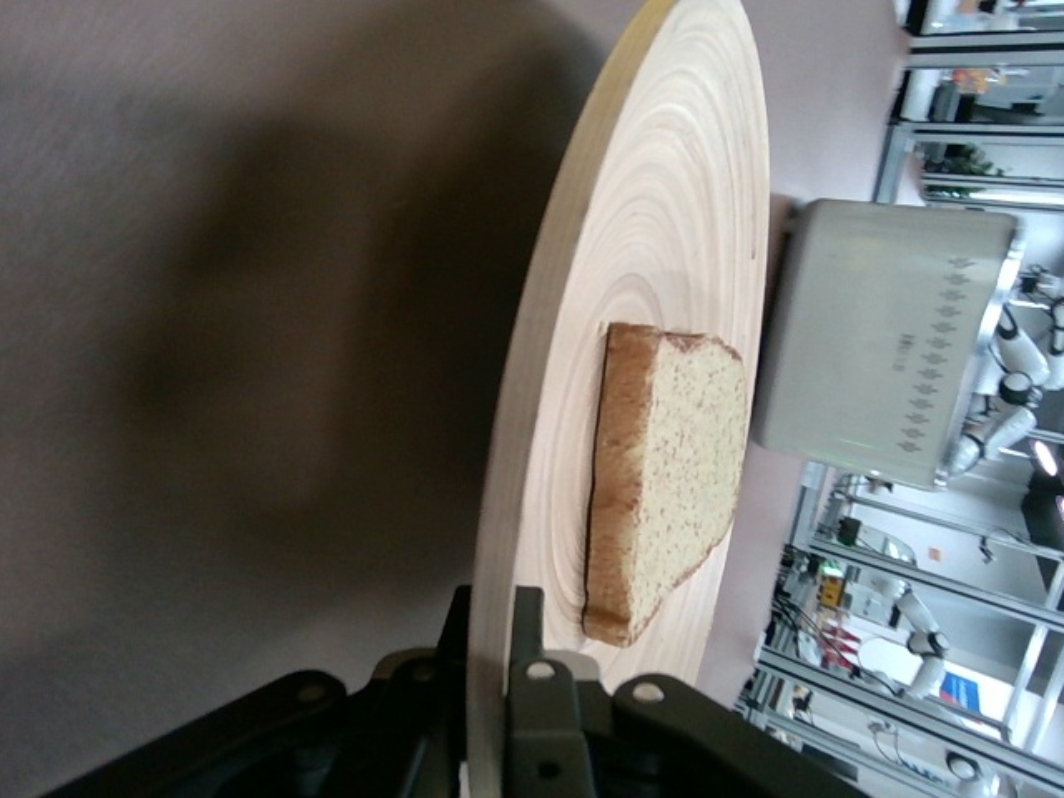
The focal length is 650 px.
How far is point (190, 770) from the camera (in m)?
0.09
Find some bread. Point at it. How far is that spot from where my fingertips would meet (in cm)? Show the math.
Where the fingertips would meet: at (496, 649), depth ≈ 16.4 cm
Bread: at (670, 436), depth ≈ 24.3 cm
Ahead = object depth − fingertip depth = 24.3 − 16.4 = 7.9 cm
Right of the fingertips ≈ 6.1 cm
Down from the fingertips ≈ -5.1 cm
Straight-line distance = √(ahead² + right² + down²) = √(7.9² + 6.1² + (-5.1)²) = 11.2 cm
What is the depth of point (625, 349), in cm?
22.3
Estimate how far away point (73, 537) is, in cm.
11.7
